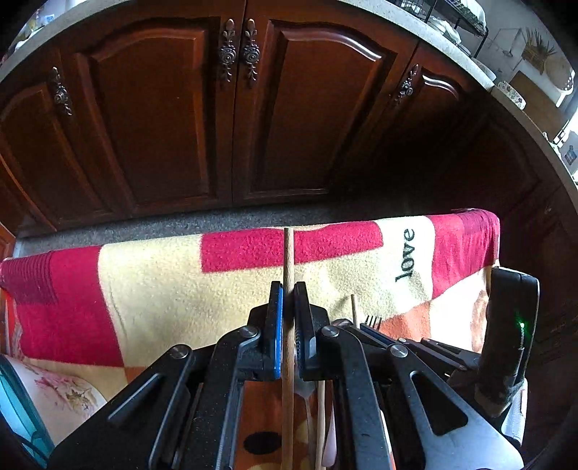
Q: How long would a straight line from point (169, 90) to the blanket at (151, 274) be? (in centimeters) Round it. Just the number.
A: 41
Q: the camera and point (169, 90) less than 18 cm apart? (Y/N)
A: N.
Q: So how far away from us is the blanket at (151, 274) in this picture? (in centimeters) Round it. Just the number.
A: 15
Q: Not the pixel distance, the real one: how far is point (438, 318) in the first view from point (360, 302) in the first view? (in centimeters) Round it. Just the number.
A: 13
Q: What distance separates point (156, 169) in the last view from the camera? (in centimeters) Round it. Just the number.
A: 53
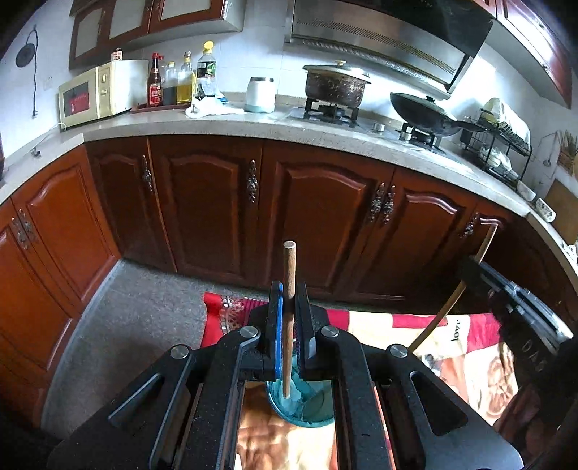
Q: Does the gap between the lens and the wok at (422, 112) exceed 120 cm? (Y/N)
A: N.
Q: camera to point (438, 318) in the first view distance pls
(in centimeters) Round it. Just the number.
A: 22
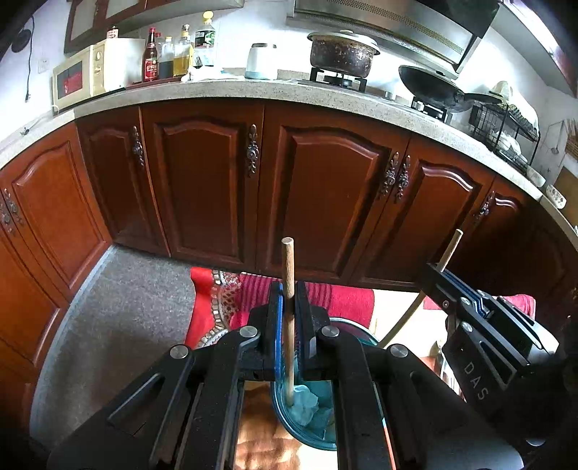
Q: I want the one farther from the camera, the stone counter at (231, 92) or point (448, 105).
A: point (448, 105)
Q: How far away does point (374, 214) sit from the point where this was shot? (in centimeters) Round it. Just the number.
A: 68
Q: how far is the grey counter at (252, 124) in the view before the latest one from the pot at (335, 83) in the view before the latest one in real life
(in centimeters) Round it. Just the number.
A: 32
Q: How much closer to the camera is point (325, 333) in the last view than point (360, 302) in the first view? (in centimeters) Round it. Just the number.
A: 13
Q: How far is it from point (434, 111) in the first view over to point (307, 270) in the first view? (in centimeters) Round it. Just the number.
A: 70
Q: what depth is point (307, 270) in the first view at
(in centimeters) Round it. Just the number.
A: 18
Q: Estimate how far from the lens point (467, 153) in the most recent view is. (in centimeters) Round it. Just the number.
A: 46
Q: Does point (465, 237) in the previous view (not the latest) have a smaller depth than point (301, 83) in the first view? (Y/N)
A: N.
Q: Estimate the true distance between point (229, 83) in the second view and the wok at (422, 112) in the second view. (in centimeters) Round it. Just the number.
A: 92
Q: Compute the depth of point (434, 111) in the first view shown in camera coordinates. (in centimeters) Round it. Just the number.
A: 51
